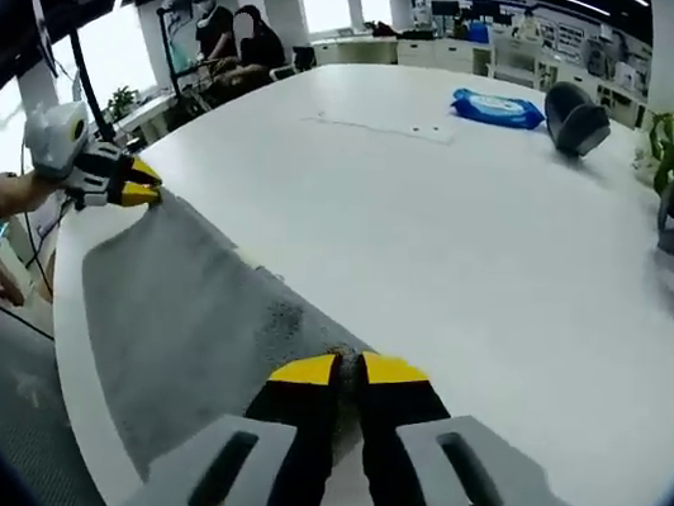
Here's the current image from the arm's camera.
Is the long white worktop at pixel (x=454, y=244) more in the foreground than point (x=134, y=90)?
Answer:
Yes.
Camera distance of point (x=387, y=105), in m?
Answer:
0.461 m.
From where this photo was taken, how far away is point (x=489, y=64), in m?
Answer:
1.649 m.
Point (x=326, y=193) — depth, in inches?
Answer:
11.1 in.
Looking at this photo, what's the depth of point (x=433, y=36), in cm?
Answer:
194.6 cm.
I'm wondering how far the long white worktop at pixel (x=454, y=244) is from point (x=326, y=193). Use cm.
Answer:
14.4 cm.
